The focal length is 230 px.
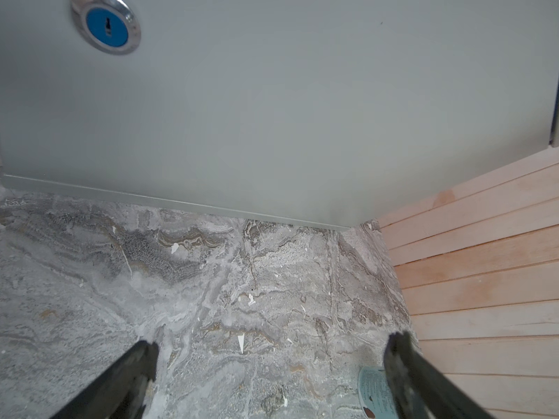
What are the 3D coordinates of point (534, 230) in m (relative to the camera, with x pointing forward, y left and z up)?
(0.568, -0.579, -0.045)

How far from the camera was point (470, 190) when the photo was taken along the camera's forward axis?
65.4 cm

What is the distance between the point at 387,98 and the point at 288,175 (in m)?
0.115

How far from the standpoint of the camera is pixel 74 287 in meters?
0.189

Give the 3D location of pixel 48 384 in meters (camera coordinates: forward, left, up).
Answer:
(0.160, 0.170, -0.120)

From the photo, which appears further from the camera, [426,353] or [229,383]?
[426,353]

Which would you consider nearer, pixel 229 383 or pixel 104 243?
pixel 104 243

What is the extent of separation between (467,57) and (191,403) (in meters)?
0.347

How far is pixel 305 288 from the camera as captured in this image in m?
0.388

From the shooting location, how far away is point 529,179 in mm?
584

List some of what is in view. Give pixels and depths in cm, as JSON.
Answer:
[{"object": "lock", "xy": [106, 22], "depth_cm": 10.2}]

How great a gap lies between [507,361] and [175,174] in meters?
0.806

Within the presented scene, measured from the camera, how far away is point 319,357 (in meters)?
0.355

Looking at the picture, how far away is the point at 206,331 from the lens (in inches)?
9.94

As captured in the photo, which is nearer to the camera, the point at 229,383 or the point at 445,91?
the point at 445,91

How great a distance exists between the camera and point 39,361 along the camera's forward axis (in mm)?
161

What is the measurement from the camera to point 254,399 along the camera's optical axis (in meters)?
0.262

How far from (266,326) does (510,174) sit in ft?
2.258
